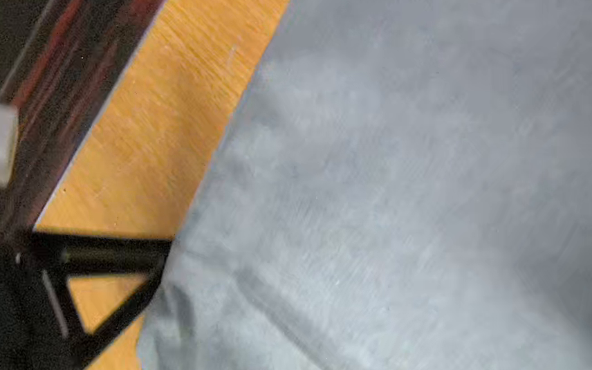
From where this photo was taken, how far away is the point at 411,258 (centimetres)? The point at 411,258 sits about 17.6 centimetres away.
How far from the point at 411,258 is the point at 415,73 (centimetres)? About 7.4 centimetres apart.
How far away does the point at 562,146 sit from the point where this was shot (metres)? 0.159 metres.
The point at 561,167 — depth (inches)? Its depth is about 6.2 inches.
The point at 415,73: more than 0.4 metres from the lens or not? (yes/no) No
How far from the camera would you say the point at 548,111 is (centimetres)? The depth is 16.4 centimetres.
